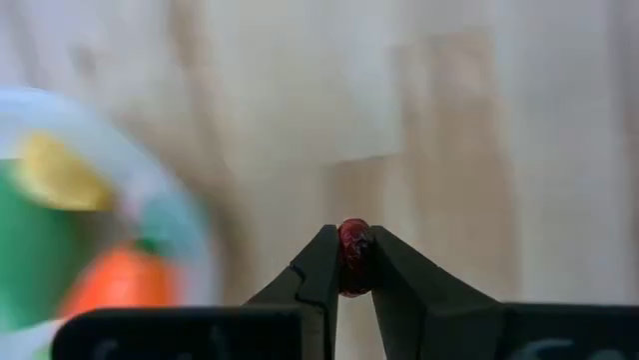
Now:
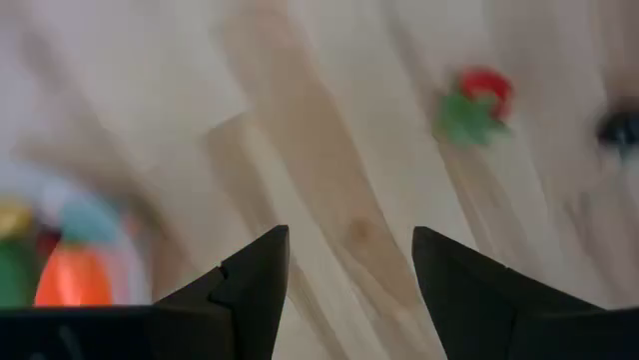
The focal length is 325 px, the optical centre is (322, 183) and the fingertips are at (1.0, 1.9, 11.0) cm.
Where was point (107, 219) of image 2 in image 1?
[193, 232]
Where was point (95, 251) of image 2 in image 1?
[167, 261]
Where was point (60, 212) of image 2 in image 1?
[143, 205]
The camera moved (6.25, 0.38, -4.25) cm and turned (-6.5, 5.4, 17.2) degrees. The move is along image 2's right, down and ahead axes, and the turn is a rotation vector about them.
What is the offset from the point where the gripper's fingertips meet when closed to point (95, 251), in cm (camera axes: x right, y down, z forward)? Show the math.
Same point in image 1: (167, 261)
Lens distortion: small
Without the rotation = (167, 261) rotated by (6.5, -5.4, -17.2) degrees = (159, 273)
Disparity in x = 159 − 95 = 64 px
Pixels from centre = 159 − 322 = -163 px
Depth = (focal length × move right − pixels from centre × move ahead) ÷ disparity = (325 × 6.25 − (-163) × (-4.25)) ÷ 64 = (2031.25 − 692.75) ÷ 64 = 1338.5 ÷ 64 = 20.9 cm
Right of the camera ≈ -14.8 cm
Down from the camera ≈ 4.5 cm
From the fingertips = (right, down, depth) − fingertips = (-14.8, 4.5, 20.9) − (1.0, 1.9, 11.0) = (-15.8, 2.6, 9.9) cm
Would closing now pinch that exact spot? no
